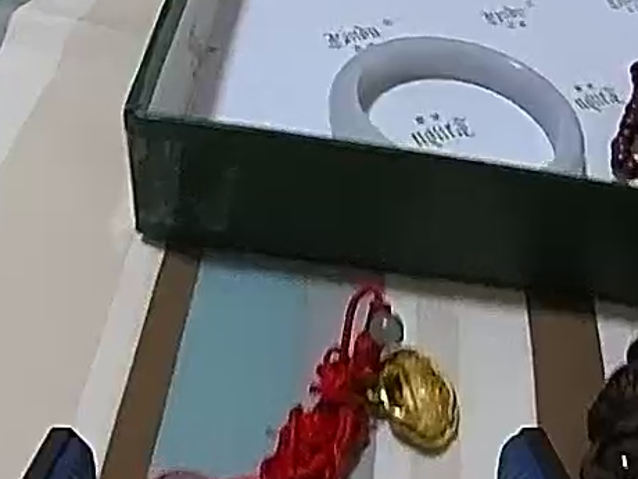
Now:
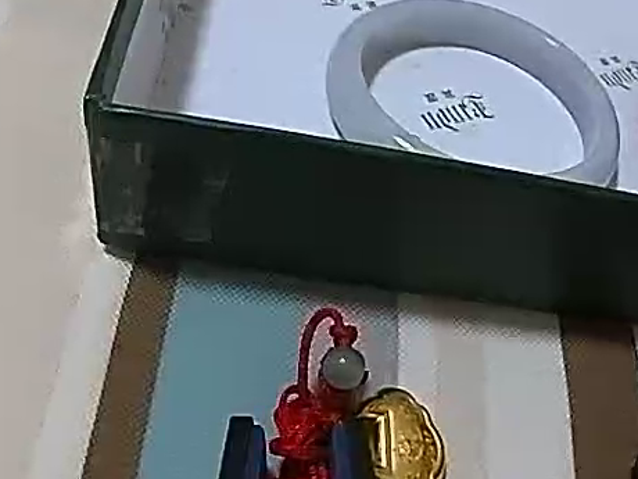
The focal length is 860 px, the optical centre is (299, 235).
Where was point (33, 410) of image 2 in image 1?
[83, 358]
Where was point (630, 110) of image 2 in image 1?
[597, 126]
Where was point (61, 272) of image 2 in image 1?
[108, 258]
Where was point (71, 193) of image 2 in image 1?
[115, 191]
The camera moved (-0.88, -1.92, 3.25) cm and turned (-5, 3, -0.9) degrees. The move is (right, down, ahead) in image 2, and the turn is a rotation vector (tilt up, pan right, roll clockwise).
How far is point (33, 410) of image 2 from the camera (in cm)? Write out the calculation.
Same point in image 1: (83, 358)
Lens distortion: too large to triangulate
Depth by eye ~ 13.3 cm
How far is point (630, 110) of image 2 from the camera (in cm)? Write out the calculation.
Same point in image 1: (597, 126)
Lens distortion: too large to triangulate
Depth by eye ~ 21.0 cm
